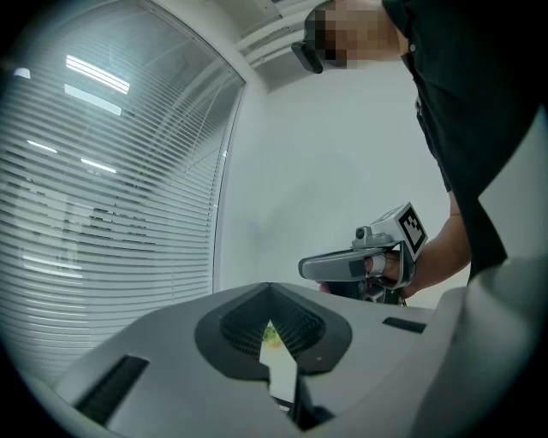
> Work out whether the point at (387, 243) or the point at (318, 235) is the more distant one. Tell me briefly.
The point at (318, 235), I'd say.
> checking depth order, the point at (313, 162) or the point at (200, 221) nearer the camera? Tell me briefly.
It looks like the point at (200, 221) is nearer.
> Along the viewing direction, how far away is the point at (355, 115)? Tell me briefly.
Somewhere near 60.3 cm.
> Checking: how far is the point at (262, 250) from my camera right now? Tell me briefly.
Close to 73.4 cm.
